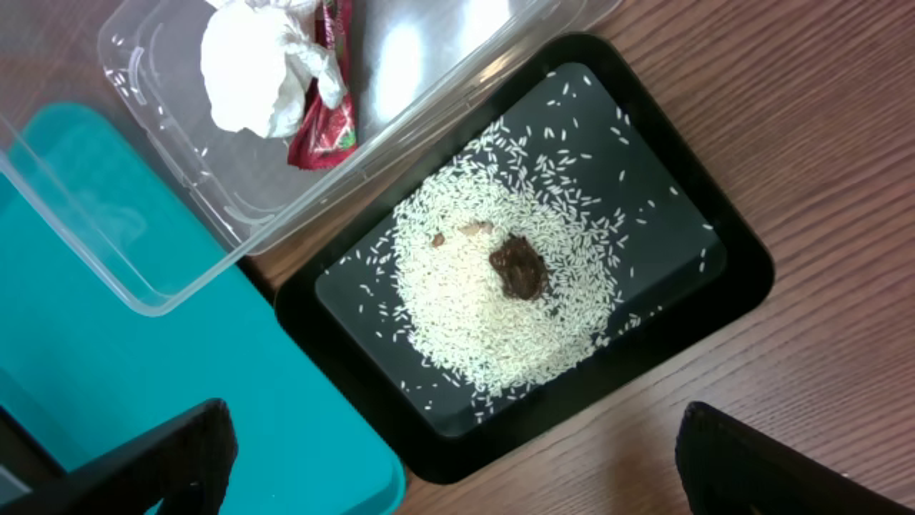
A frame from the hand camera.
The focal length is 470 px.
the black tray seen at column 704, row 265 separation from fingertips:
26 centimetres
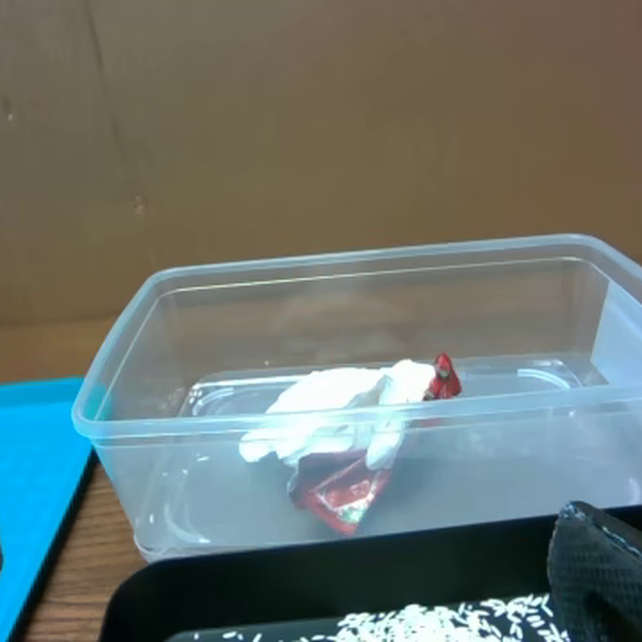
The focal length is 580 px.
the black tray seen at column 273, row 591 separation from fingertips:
20 centimetres
